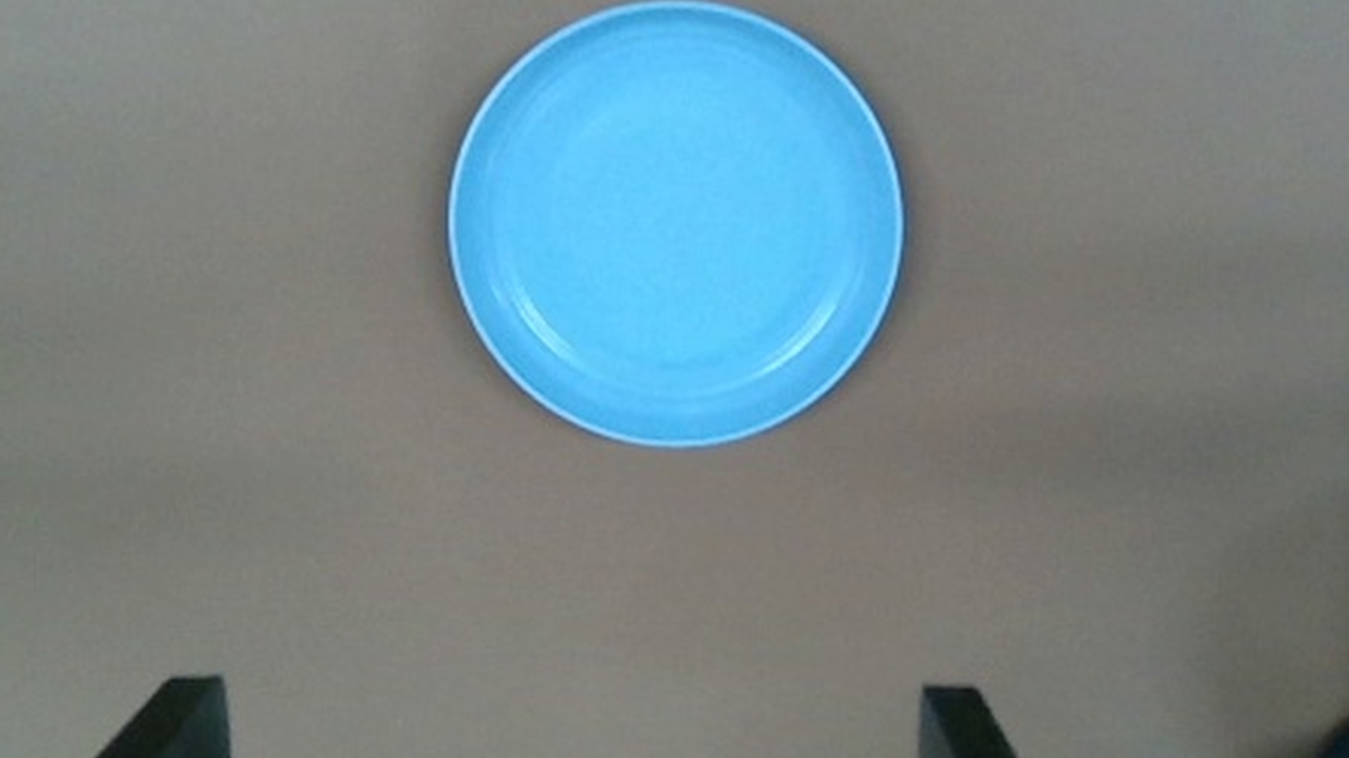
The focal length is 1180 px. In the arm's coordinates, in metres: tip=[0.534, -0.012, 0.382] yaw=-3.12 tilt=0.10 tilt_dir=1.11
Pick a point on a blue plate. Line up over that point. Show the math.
Blue plate: pixel (677, 207)
Spot straight below the gripper: (667, 251)
Gap right in the picture: about 0.004 m
Gap up in the picture: about 0.020 m
Picture right, in the arm's axes = (cos(yaw), sin(yaw)) = (cos(-3.12), sin(-3.12)) = (-1.000, -0.022)
Picture up, in the arm's axes = (-sin(yaw), cos(yaw)) = (0.022, -1.000)
Move = gap right * picture right + gap up * picture up = 0.004 * (-1.000, -0.022) + 0.020 * (0.022, -1.000) = (-0.004, -0.020) m
Goal = tip + move = (0.534, -0.012) + (-0.004, -0.020) = (0.530, -0.032) m
Length of the move = sqrt((-0.004)^2 + (-0.020)^2) = 0.02040 m
Lined up before the move (within 0.02 m)? 0.02040 >= 0.02, so no
